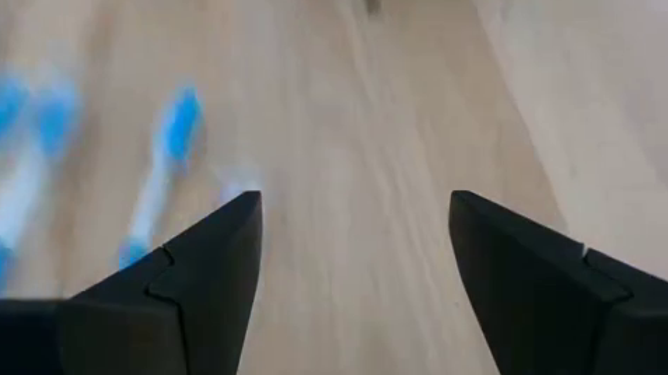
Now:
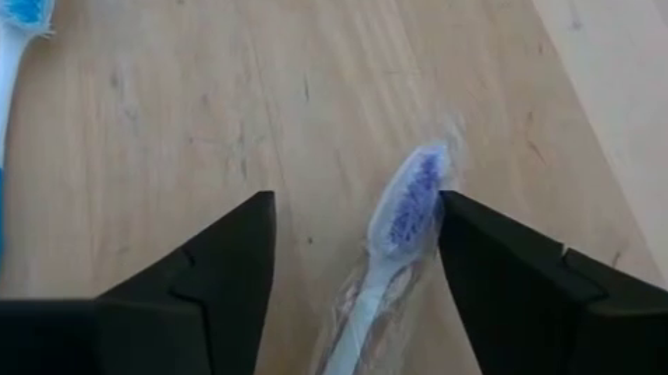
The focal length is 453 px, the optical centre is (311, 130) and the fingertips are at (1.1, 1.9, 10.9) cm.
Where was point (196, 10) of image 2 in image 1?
[284, 148]
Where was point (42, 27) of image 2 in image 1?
[184, 156]
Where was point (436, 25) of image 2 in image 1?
[455, 167]
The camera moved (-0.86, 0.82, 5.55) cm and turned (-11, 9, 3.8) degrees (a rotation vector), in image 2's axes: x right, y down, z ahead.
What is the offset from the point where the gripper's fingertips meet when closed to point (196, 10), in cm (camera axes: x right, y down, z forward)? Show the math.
Match in image 1: (284, 148)
Lens distortion: small
Corrected for the turn = (284, 148) rotated by (11, -9, -3.8) degrees = (209, 64)
Parallax in y = 64 - 10 = 54 px
Pixels from centre = 64 - 130 = -66 px
Depth = (focal length * move down - pixels from centre * move ahead) / parallax = (453 * 0.82 - (-66) * 5.55) / 54 = (371.46 - (-366.3)) / 54 = 737.76 / 54 = 13.7 cm
Right of the camera = (x - centre x) * depth / focal length = (196 - 311) * 13.7 / 453 = -3.5 cm
Down from the camera = (y - centre y) * depth / focal length = (10 - 130) * 13.7 / 453 = -3.6 cm
From the fingertips = (right, down, depth) - fingertips = (-3.5, -3.6, 13.7) - (1.1, 1.9, 10.9) = (-4.6, -5.5, 2.8) cm
Between the fingers? no
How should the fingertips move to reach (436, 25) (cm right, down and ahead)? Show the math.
Match in image 1: (455, 167)
Lens distortion: small
Corrected for the turn = (455, 167) rotated by (11, -9, -3.8) degrees = (379, 73)
Parallax in x = 379 - 436 = -57 px
Pixels from centre = 379 - 311 = 68 px
Depth = (focal length * move right - pixels from centre * move ahead) / parallax = (453 * (-0.86) - 68 * 5.55) / (-57) = (-389.58 - 377.4) / (-57) = -766.98 / (-57) = 13.5 cm
Right of the camera = (x - centre x) * depth / focal length = (436 - 311) * 13.5 / 453 = 3.7 cm
Down from the camera = (y - centre y) * depth / focal length = (25 - 130) * 13.5 / 453 = -3.1 cm
From the fingertips = (right, down, depth) - fingertips = (3.7, -3.1, 13.5) - (1.1, 1.9, 10.9) = (2.6, -5.0, 2.6) cm
Between the fingers? no
